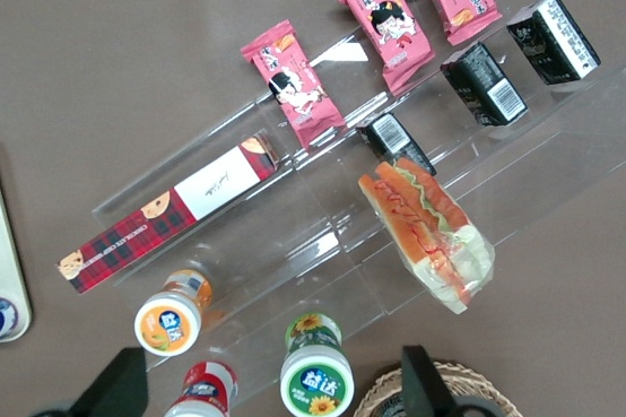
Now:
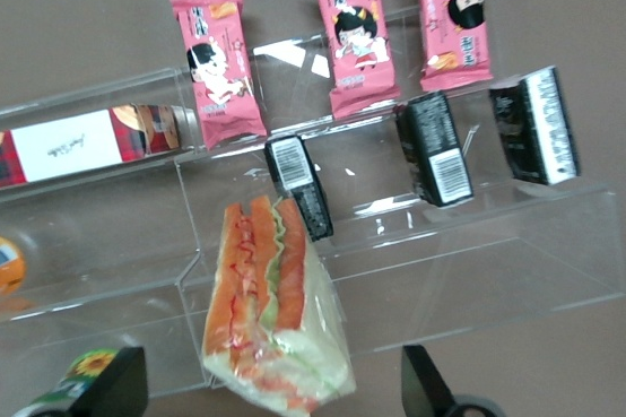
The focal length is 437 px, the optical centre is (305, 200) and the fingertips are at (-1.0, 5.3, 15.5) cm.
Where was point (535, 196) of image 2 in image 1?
[571, 91]
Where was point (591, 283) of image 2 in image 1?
out of view
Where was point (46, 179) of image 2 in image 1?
[209, 213]
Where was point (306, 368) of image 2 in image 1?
[472, 256]
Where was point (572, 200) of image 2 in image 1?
[601, 84]
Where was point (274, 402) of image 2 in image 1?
[449, 295]
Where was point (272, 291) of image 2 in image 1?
[436, 212]
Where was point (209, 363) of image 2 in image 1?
[417, 269]
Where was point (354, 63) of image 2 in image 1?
[395, 45]
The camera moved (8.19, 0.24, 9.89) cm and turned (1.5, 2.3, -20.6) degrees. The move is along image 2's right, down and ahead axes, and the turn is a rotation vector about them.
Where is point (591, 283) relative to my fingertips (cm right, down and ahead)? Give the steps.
Match in image 1: out of view, so can't triangulate
Estimated depth: about 28.9 cm
Right of the camera: about 19.2 cm
Down from the camera: about 5.5 cm
Offset = (right, down, depth) - fingertips = (19.2, 5.5, 28.9) - (-1.0, 5.3, 15.5) = (20.2, 0.2, 13.4) cm
Is that point where the fingertips would close? no
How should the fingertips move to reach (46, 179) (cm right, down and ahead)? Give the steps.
Match in image 1: (209, 213)
Lens distortion: small
Corrected for the turn = (209, 213) rotated by (-1.5, -2.3, 20.6) degrees = (190, 186)
Parallax in x = 190 - 46 = 144 px
Pixels from centre = 190 - 305 = -115 px
Depth = (focal length * move right - pixels from centre * move ahead) / parallax = (437 * 8.19 - (-115) * 9.89) / 144 = (3579.03 - (-1137.35)) / 144 = 4716.38 / 144 = 32.8 cm
Right of the camera: about -19.6 cm
Down from the camera: about -1.6 cm
Offset = (right, down, depth) - fingertips = (-19.6, -1.6, 32.8) - (-1.0, 5.3, 15.5) = (-18.6, -6.9, 17.3) cm
Is that point where the fingertips would close? no
